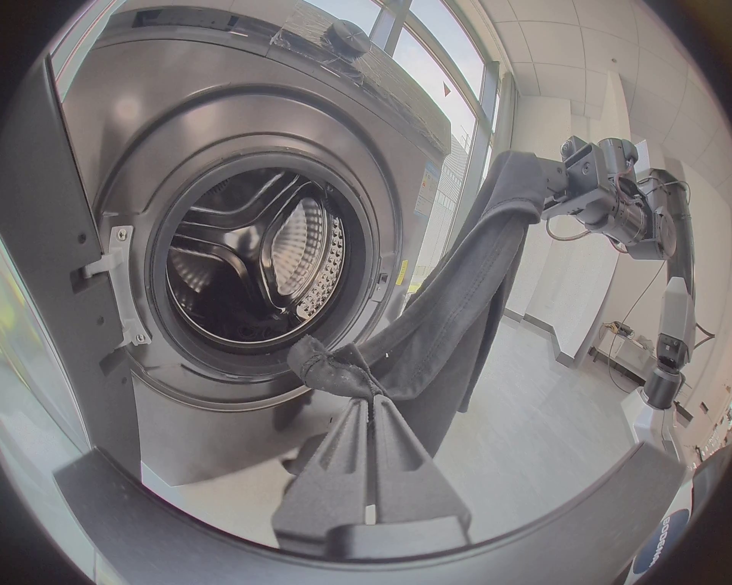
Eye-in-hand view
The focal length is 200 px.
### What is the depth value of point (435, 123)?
The camera is 0.285 m from point (435, 123).

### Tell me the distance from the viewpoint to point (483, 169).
1.719 m or so.

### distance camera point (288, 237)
About 0.520 m.

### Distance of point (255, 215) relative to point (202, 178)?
I'd say 0.295 m.

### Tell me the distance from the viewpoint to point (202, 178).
That's 0.136 m.

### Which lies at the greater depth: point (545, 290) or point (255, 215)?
The more distant is point (545, 290).

